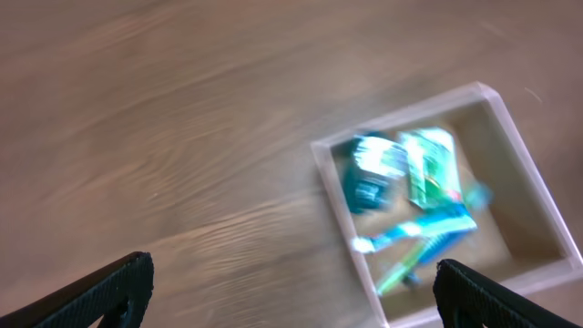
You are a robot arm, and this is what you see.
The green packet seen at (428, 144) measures 5.7 cm across.
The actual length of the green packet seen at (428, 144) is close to 9.4 cm.
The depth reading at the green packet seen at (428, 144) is 36.4 cm.
